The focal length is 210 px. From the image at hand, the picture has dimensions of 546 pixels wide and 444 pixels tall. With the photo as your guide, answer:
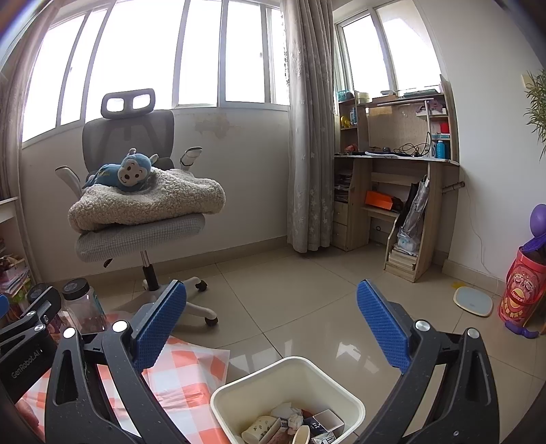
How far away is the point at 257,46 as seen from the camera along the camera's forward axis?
1.23 m

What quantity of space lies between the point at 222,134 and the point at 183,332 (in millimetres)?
1183

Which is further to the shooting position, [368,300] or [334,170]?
[334,170]

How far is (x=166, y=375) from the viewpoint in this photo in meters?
0.32

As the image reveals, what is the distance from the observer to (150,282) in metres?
0.79

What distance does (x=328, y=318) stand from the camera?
858mm

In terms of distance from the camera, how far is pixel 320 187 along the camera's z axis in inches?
54.69

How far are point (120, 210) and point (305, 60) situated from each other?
1408 millimetres

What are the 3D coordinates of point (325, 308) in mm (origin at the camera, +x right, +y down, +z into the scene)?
(251, 408, 932)

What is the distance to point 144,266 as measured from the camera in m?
0.78

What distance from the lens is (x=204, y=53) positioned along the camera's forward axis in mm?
1093

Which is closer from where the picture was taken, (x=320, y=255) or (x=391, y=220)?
(x=391, y=220)

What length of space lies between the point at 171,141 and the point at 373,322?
1090 mm

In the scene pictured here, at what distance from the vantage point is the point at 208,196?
0.67 meters

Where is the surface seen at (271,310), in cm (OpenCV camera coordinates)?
(-0.9, 41.2, 94.0)

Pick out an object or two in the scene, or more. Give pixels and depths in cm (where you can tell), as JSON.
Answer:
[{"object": "cream trash bin", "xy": [287, 374], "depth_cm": 37.9}, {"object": "red toy barrel", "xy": [520, 293]}, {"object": "wooden desk", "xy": [396, 191], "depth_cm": 136.7}]

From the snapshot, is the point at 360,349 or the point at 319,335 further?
the point at 319,335

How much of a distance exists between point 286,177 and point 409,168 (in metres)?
0.93
